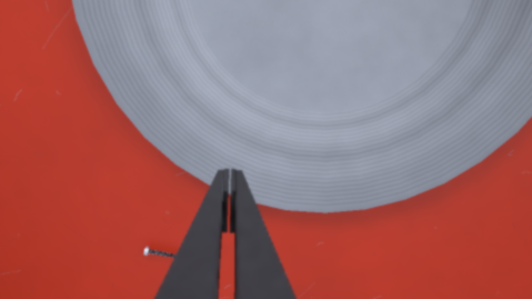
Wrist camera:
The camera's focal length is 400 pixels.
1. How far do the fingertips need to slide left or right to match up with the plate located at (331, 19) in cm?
right 5.3
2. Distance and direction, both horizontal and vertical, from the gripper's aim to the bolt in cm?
left 4.7 and down 8.3
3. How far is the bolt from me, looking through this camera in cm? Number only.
25.0
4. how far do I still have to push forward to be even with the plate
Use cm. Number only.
8.0
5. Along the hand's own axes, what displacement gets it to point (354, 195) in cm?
right 6.9, down 3.6 and forward 6.3
